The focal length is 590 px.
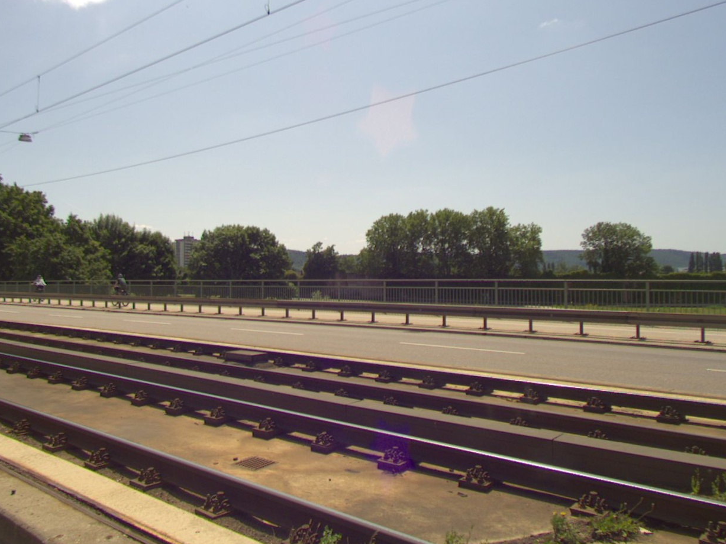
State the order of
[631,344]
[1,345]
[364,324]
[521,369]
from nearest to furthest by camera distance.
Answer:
1. [521,369]
2. [1,345]
3. [631,344]
4. [364,324]

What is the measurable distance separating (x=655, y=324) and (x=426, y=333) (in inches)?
243

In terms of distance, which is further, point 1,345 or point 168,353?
point 1,345

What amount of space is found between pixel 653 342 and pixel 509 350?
418 cm

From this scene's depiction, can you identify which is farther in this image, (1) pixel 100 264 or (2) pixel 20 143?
(1) pixel 100 264

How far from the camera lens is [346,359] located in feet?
38.6

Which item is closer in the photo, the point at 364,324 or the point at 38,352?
the point at 38,352

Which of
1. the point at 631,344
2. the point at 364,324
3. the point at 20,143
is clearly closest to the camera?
the point at 631,344

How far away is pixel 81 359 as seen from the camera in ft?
34.5

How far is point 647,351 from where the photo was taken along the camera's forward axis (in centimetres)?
1394

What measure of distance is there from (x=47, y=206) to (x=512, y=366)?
5984cm

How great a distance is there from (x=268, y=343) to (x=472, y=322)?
595 cm

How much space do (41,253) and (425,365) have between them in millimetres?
50355

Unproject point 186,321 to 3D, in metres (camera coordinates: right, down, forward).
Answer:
(-7.41, 2.04, 24.27)

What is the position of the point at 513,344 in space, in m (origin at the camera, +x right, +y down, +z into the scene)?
(3.89, 1.84, 15.75)

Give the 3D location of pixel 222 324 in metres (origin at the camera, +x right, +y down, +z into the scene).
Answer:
(-5.56, 2.01, 22.91)

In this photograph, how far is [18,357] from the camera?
33.7 ft

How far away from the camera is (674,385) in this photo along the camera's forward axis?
30.2ft

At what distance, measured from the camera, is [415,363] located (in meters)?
11.1

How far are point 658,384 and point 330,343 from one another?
26.4ft

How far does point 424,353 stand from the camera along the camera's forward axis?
43.4 ft

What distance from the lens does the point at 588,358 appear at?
13.1m

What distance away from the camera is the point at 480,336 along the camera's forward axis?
56.5 ft
